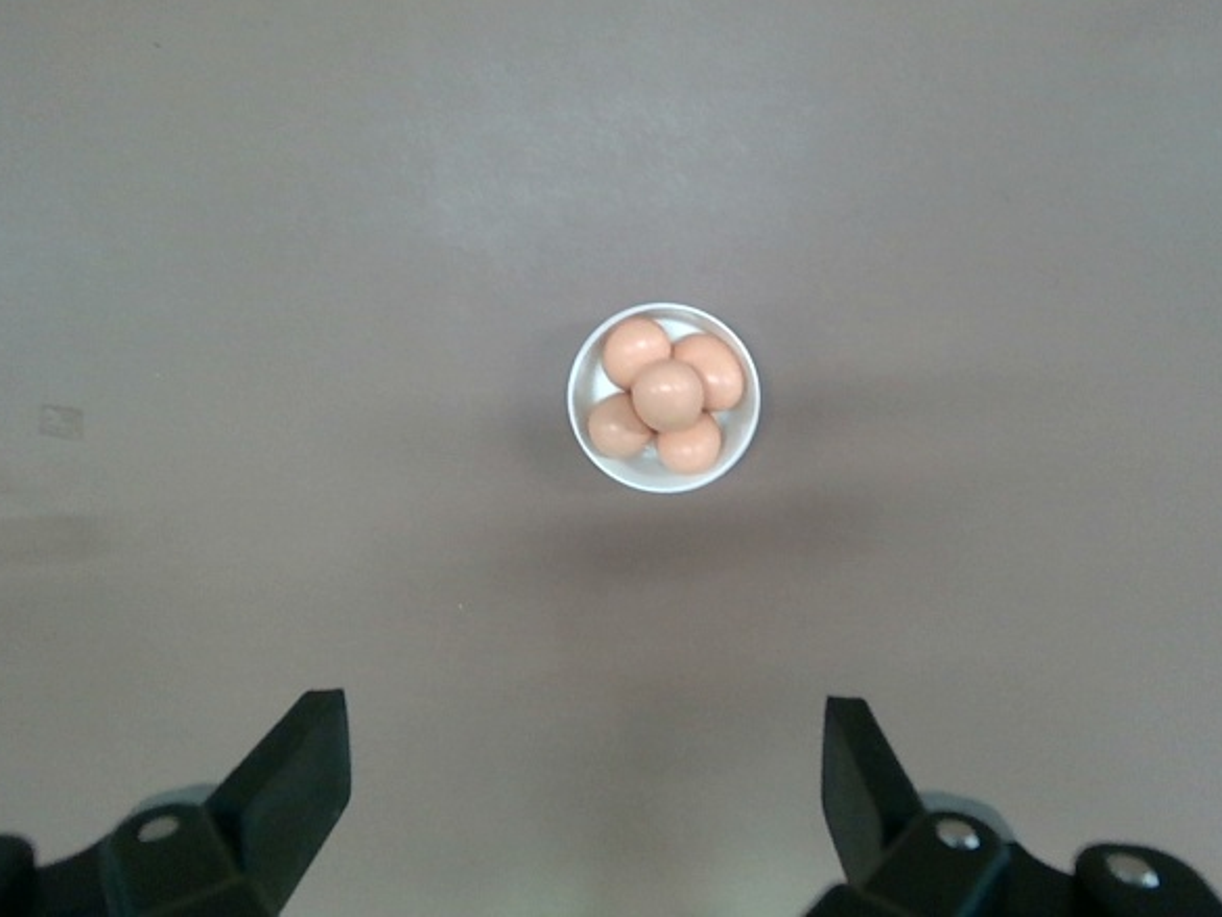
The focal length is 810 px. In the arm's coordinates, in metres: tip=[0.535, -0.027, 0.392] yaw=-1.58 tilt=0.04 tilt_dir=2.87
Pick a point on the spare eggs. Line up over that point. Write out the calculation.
Spare eggs: at (667, 391)
Where the gripper would land: (630, 427)
Error right in the picture ≈ 0.024 m
Error up in the picture ≈ 0.022 m
Picture right, in the arm's axes = (cos(yaw), sin(yaw)) = (cos(-1.58), sin(-1.58)) = (-0.009, -1.000)
Picture up, in the arm's axes = (-sin(yaw), cos(yaw)) = (1.000, -0.009)
Move = error right × picture right + error up × picture up = 0.024 × (-0.009, -1.000) + 0.022 × (1.000, -0.009) = (0.022, -0.024) m
New position = tip + move = (0.535, -0.027) + (0.022, -0.024) = (0.557, -0.051) m
Length of the move = √(0.022² + (-0.024)²) = 0.033 m
Already lined up (within 0.02 m)? 0.033 ≥ 0.02, so no
